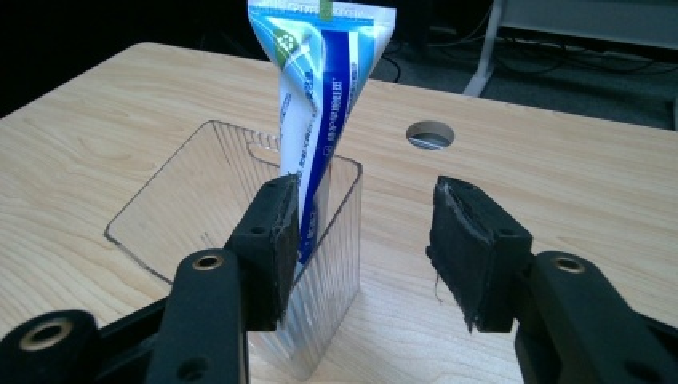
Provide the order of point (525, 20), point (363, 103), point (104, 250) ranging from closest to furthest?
point (104, 250) → point (363, 103) → point (525, 20)

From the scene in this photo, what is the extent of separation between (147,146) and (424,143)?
1.025ft

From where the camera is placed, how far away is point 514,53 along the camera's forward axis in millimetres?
1653

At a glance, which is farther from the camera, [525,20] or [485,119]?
[525,20]

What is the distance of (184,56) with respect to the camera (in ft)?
1.80

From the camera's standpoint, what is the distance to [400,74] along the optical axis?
1.60 metres

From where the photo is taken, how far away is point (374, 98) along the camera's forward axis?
421 millimetres

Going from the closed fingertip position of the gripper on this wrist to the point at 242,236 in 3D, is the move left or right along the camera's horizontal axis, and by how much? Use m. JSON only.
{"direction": "left", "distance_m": 0.029}

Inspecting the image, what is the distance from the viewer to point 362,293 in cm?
25.4

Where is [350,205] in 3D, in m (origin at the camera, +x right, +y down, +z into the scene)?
(0.006, 0.007, 0.173)

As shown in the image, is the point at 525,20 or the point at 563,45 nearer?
the point at 525,20

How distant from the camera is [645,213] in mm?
277

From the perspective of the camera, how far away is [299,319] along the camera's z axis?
163mm

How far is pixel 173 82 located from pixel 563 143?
1.631 feet

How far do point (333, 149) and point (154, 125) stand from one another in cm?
36.7

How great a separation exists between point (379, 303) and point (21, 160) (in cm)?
44.4

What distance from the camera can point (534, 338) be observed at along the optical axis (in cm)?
6.8

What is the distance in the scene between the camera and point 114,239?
174 millimetres

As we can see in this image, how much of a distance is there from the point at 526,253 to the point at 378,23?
0.354ft

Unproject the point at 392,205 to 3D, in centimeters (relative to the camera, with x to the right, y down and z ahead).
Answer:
(4.8, 1.2, 30.6)

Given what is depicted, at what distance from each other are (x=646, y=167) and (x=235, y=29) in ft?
4.82

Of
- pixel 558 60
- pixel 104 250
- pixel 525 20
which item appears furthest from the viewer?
pixel 558 60

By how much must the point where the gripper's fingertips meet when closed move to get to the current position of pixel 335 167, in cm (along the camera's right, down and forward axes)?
(-1.1, -2.0, 7.4)

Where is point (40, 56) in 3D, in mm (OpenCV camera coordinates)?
(-691, -313, 802)

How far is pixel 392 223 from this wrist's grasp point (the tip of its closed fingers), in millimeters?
186

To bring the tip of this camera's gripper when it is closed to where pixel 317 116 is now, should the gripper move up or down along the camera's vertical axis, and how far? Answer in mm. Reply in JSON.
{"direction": "up", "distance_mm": 36}

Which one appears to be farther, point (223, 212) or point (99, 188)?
point (99, 188)
